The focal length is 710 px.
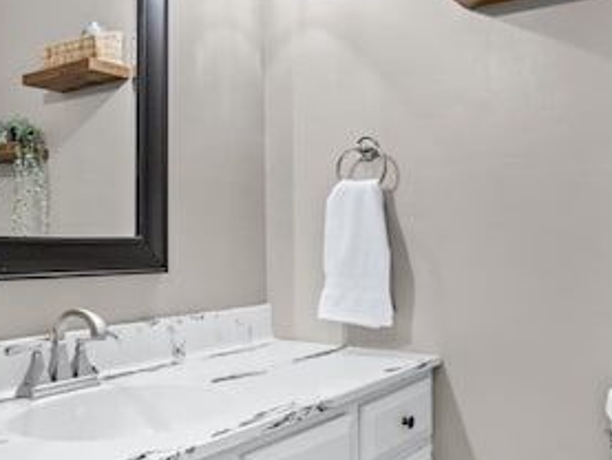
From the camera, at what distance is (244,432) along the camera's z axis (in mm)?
1171

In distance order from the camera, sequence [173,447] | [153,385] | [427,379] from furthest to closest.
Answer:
1. [427,379]
2. [153,385]
3. [173,447]

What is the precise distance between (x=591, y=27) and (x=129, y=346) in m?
1.32

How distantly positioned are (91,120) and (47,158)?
0.16m

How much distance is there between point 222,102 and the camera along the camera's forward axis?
2.06m

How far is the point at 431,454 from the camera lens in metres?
1.85

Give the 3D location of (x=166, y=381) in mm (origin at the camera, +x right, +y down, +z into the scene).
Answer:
(-313, 339, 1577)

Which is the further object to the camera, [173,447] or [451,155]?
[451,155]

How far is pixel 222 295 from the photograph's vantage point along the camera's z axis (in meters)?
2.03

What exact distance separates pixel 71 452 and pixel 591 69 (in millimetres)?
1376

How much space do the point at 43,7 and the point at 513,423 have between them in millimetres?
1468

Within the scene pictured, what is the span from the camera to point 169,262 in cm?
187

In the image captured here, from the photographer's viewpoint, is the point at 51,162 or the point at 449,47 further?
the point at 449,47

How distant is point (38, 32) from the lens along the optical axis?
1.56 metres

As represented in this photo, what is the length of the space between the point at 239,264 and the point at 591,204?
3.20 ft

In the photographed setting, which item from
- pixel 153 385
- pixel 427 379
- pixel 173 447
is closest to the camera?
pixel 173 447

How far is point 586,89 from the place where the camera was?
1.67 meters

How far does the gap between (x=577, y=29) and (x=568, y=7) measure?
6cm

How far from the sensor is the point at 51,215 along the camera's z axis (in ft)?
5.14

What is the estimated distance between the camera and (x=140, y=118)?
1.80 m

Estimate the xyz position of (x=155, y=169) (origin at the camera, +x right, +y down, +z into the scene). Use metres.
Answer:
(-0.39, -0.16, 1.83)

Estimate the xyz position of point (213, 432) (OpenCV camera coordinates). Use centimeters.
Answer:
(-15, 33, 115)
